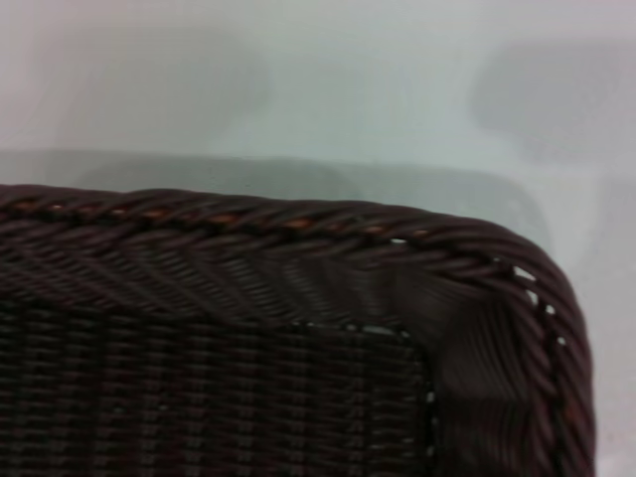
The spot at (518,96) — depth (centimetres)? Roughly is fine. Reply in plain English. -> Along the camera's viewing axis, the spot at (518,96) is 26 cm out.
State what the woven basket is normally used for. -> Holding or storing items
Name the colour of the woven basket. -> The woven basket is dark brown.
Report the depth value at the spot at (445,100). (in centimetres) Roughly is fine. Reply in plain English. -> The camera sees the spot at (445,100) at a depth of 27 cm.
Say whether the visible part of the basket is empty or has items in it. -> The visible part of the basket is empty.
